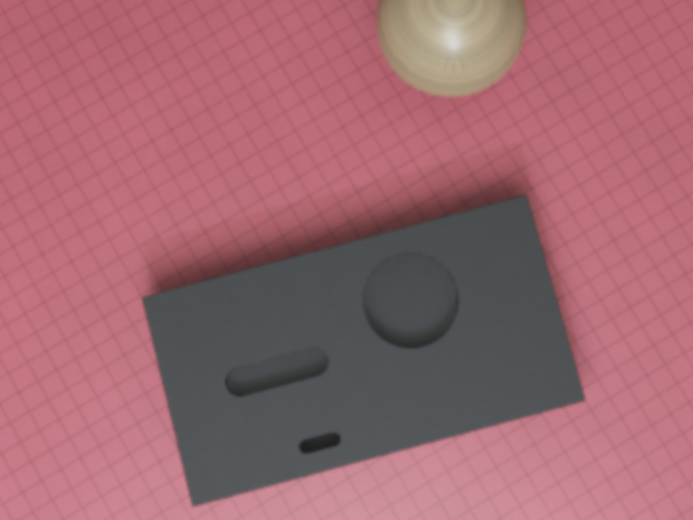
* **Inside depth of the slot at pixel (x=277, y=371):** 7mm
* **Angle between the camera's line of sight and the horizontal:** 85°
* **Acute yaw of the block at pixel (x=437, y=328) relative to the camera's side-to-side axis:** 15°
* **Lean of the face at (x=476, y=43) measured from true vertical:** 53°
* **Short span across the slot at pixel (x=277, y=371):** 14mm
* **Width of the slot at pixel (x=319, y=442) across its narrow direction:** 7mm
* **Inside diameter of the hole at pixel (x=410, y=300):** 46mm
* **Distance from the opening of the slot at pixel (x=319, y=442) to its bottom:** 11mm
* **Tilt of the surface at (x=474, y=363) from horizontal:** 0°
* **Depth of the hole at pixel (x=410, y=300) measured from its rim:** 8mm
